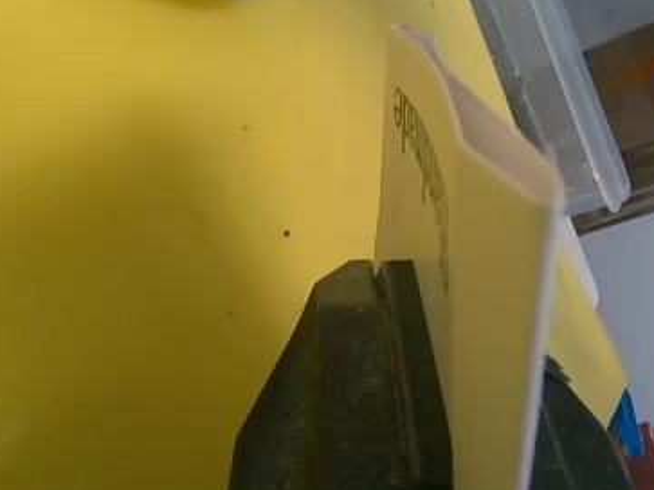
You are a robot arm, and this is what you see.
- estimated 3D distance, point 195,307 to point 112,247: 1.7 cm
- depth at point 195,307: 10.7 cm
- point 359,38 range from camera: 21.8 cm
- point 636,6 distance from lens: 81.4 cm
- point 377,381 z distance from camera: 6.3 cm
